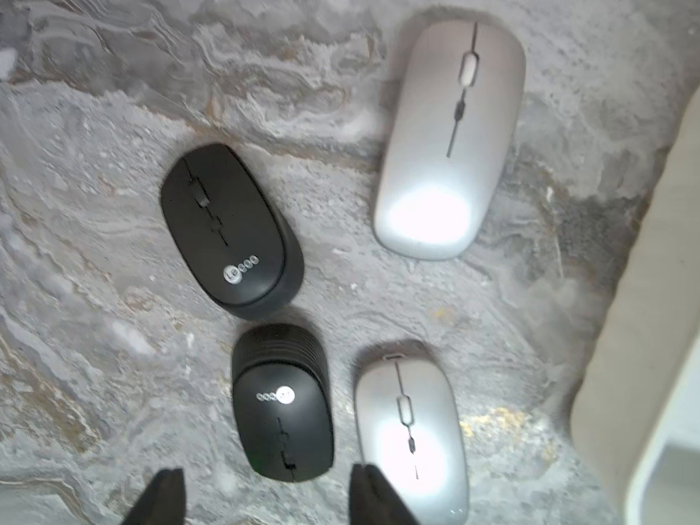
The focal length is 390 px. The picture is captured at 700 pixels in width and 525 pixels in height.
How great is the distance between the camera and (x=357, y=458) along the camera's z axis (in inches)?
10.19

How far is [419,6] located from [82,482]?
35.6 centimetres

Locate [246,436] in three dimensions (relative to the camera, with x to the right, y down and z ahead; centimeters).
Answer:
(-6.2, 9.6, 22.5)

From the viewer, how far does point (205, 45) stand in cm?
20.5

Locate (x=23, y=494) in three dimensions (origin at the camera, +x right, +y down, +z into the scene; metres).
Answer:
(-0.243, 0.164, 0.250)

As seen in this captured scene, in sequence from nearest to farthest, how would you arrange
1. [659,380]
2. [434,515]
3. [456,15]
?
[659,380] < [456,15] < [434,515]

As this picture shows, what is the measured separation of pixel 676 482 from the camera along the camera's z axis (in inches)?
10.49

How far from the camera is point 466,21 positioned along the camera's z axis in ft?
0.670

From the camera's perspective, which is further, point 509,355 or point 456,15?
point 509,355

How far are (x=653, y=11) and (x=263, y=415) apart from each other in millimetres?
271

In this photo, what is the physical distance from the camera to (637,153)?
0.232 m

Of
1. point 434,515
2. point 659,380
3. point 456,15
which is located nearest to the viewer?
point 659,380

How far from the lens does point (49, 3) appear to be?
0.632ft

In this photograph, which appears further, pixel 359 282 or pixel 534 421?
pixel 534 421

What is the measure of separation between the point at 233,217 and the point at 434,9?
143 millimetres

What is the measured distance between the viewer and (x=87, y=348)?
0.765 ft

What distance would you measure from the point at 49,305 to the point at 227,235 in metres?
0.143

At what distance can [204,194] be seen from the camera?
0.648 ft

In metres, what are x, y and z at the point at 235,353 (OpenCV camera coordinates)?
(-0.069, 0.050, 0.224)

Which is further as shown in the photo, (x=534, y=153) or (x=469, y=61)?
(x=534, y=153)

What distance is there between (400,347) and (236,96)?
0.167 meters

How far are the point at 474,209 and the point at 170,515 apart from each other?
0.183m

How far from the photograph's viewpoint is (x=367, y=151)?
224 mm
